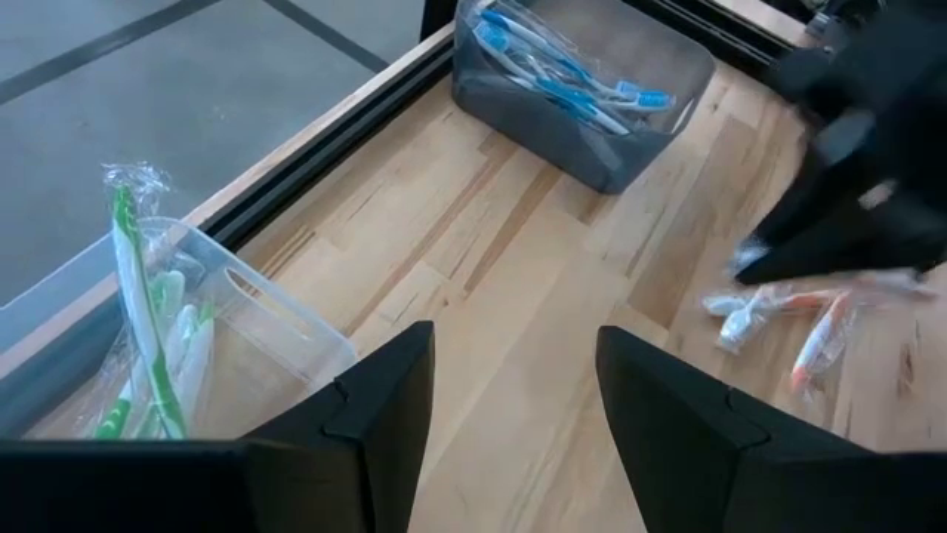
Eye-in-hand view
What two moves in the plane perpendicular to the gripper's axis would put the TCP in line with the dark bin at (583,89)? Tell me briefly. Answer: Shift 8.0 centimetres to the right and 6.1 centimetres up.
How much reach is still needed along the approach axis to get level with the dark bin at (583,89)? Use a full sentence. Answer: The along-axis distance from the fingertips to the dark bin at (583,89) works out to 34.0 centimetres.
